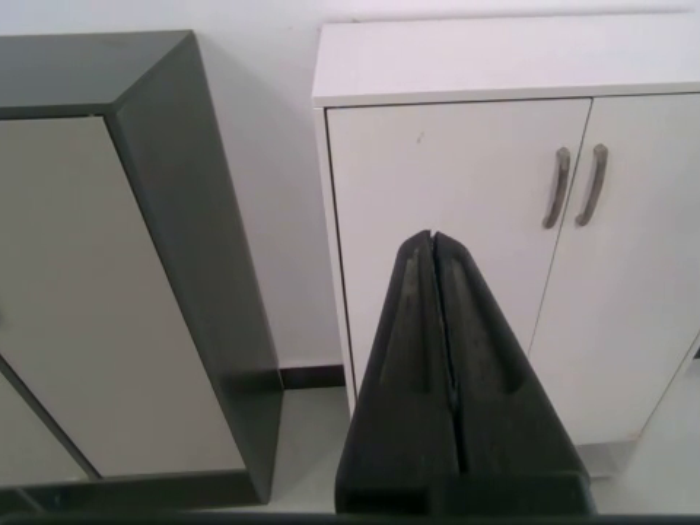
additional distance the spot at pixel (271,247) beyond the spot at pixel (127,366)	0.21 metres.
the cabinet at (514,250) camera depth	0.49 metres.
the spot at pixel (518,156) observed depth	0.43 metres.
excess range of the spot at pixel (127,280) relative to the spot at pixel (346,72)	0.08 metres.
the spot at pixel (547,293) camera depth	0.54 metres.
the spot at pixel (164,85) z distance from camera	0.51 metres.
